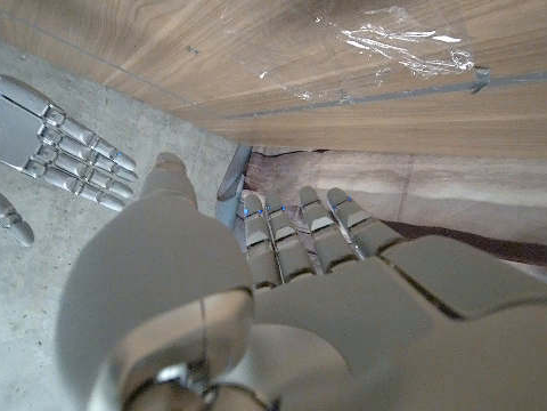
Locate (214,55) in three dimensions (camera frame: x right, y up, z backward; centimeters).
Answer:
(-9.0, 20.7, -38.2)

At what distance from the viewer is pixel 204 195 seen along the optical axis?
3.242 ft

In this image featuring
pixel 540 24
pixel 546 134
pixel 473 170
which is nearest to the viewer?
pixel 540 24

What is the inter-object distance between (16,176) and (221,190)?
61.0cm

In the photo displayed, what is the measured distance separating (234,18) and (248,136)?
56.8cm

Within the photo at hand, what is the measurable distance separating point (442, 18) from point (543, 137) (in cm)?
28.5

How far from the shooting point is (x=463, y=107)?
36.0cm

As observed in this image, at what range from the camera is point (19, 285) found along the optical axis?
645 millimetres

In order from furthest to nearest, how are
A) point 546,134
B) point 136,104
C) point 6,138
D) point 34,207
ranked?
1. point 136,104
2. point 34,207
3. point 546,134
4. point 6,138

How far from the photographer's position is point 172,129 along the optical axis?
0.86m

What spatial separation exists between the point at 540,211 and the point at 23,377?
4.167 ft

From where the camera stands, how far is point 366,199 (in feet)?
2.14

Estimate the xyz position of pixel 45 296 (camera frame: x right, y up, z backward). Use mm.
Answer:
(-668, -243, -690)

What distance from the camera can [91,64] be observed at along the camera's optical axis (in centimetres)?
55.5

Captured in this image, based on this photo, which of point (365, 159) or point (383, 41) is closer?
point (383, 41)

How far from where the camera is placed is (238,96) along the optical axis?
0.52 metres

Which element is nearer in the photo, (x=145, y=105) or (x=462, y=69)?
(x=462, y=69)

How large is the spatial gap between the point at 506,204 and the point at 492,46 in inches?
13.03

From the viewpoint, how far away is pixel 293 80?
397mm

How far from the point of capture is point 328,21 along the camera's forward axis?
0.860ft

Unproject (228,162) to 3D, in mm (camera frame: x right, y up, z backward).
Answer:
(-188, 161, -1034)

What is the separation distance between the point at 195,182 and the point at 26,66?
1.732 ft

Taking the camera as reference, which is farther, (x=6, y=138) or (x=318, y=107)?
(x=318, y=107)
